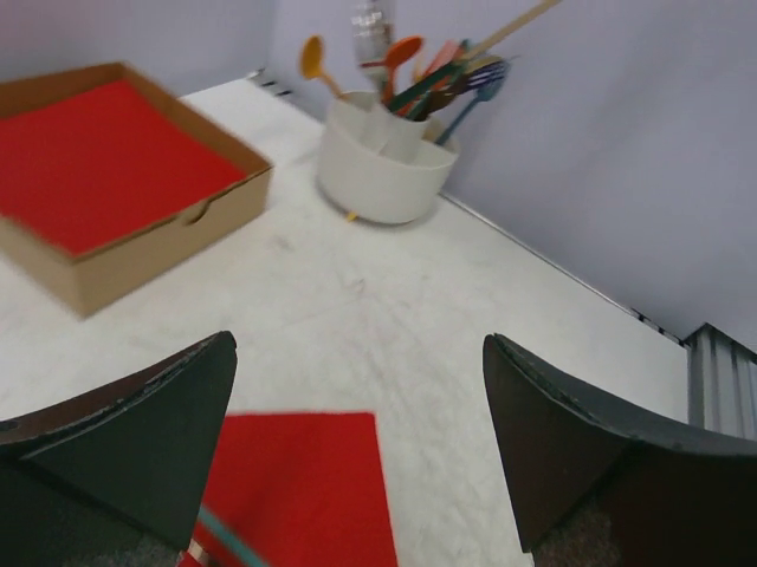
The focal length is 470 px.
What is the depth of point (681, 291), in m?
0.603
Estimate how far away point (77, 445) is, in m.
0.071
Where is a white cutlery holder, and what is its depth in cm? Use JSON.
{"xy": [380, 188], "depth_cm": 47.8}
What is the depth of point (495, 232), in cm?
60.6
